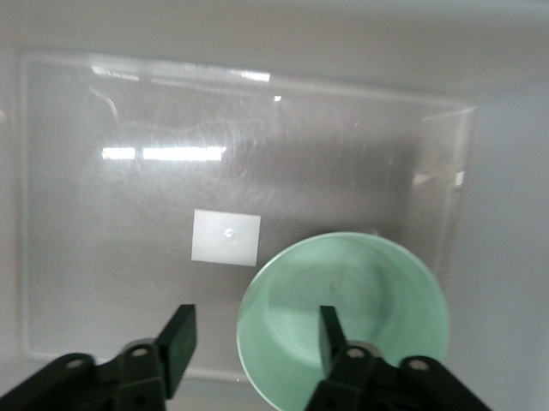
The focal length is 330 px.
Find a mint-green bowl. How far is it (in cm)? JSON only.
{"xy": [388, 299], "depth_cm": 22.7}
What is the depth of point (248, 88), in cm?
21.3
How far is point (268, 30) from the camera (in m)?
0.154
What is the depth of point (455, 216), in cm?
22.5
